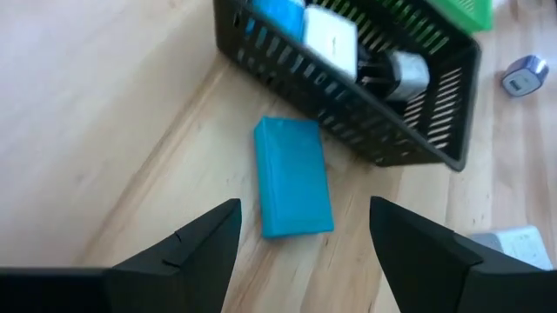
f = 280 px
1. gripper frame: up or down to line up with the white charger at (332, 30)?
In the gripper's own frame, pointing straight at the white charger at (332, 30) requires the gripper to move up.
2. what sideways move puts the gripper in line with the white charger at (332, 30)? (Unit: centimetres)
Best guess: 2.0 cm right.
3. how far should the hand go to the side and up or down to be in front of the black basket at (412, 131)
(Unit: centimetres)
Needs 5.3 cm right and 2.2 cm up to point at the black basket.
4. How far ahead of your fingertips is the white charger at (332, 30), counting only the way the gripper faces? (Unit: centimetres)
8.9 cm more.
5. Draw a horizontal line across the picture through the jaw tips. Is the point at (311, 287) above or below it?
The point at (311, 287) appears below the jaw tips in the picture.
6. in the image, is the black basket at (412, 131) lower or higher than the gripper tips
The black basket at (412, 131) is higher in the image.
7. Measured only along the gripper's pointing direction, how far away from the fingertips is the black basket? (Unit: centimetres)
Roughly 3.6 cm.
